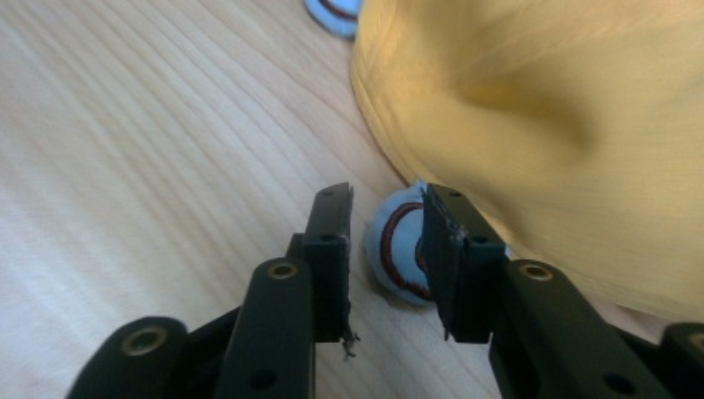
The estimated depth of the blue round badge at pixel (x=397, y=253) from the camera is 105 mm.
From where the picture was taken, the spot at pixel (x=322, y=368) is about 116 mm away.
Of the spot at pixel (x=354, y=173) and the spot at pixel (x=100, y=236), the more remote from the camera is the spot at pixel (x=354, y=173).
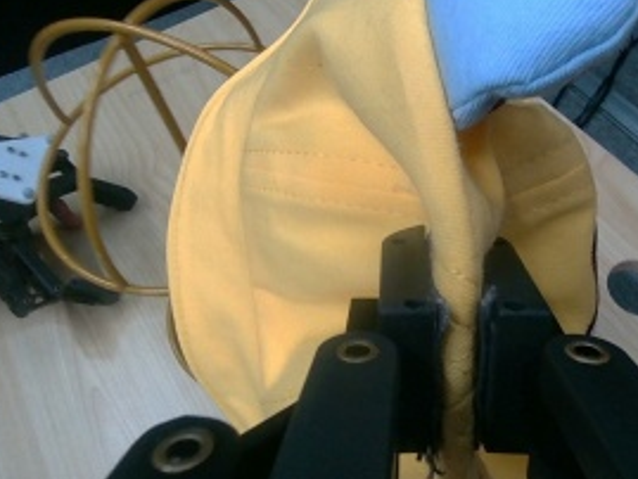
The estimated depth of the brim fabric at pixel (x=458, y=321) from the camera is 84 mm.
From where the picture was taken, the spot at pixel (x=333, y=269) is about 137 mm away.
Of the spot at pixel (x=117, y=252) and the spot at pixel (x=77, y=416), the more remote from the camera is the spot at pixel (x=117, y=252).
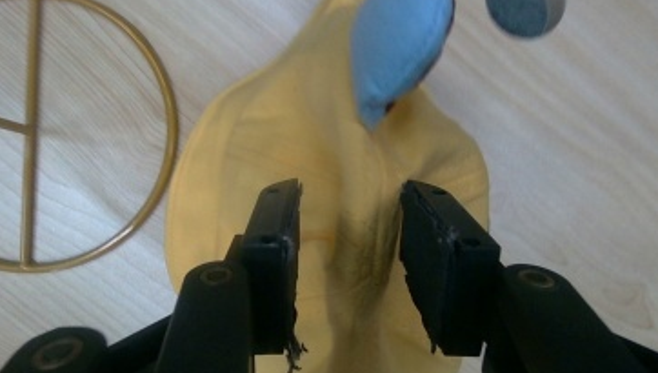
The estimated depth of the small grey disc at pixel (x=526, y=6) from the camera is 257 mm.
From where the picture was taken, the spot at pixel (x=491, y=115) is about 242 mm away.
